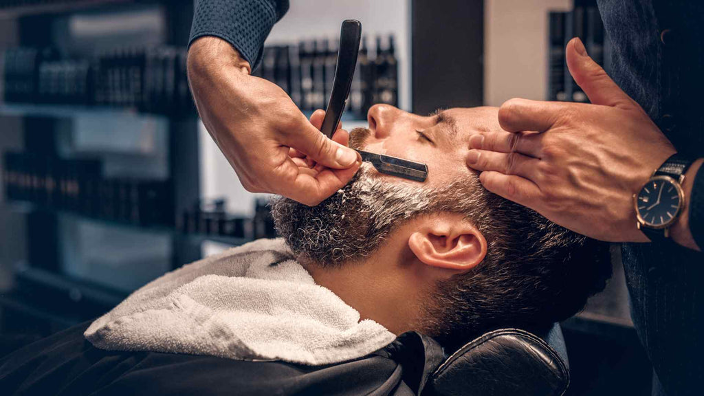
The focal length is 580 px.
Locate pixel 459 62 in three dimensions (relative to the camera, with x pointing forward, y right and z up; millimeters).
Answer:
(2441, 455, 571)

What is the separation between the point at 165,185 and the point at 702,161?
10.5 ft

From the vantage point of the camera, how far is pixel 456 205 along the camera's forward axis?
3.89 feet

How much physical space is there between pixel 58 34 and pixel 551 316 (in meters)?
4.71

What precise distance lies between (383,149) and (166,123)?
2.91m

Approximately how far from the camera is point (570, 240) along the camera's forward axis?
1.18m

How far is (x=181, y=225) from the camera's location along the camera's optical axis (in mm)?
3391

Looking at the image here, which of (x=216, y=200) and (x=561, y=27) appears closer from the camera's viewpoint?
(x=561, y=27)

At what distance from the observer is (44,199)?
13.7 ft

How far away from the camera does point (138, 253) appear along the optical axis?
4.31 metres

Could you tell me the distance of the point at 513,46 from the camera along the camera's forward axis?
2654 mm

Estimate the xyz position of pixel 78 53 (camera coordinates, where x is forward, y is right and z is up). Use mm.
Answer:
(4375, -2069, 1090)

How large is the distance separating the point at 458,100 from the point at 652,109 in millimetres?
1441

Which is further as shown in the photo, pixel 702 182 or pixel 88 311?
pixel 88 311

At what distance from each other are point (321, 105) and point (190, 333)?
1.90 metres

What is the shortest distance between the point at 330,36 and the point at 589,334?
2.13 metres

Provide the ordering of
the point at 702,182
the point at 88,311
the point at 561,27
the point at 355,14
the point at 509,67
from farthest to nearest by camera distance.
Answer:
1. the point at 88,311
2. the point at 355,14
3. the point at 509,67
4. the point at 561,27
5. the point at 702,182

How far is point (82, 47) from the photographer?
450 cm

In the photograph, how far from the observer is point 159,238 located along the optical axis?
167 inches

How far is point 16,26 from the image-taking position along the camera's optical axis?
4602mm

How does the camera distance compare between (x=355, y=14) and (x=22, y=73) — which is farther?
(x=22, y=73)

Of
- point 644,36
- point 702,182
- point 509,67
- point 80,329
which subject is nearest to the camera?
point 702,182

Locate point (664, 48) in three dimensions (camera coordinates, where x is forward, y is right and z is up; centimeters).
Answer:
(101, 54, 26)
